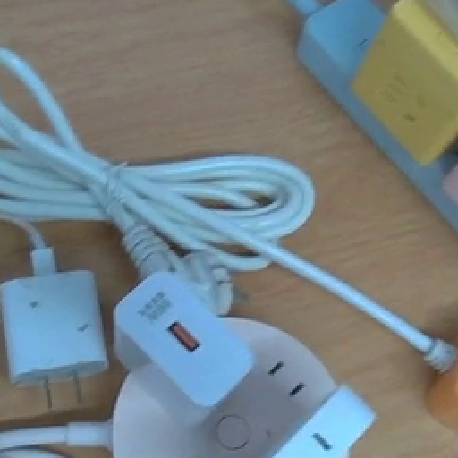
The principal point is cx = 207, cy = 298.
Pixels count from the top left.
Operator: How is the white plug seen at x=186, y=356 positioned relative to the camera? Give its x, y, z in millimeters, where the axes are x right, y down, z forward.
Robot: (-7, 20, 248)
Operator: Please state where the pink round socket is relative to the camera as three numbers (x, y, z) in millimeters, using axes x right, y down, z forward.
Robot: (-18, 64, 285)
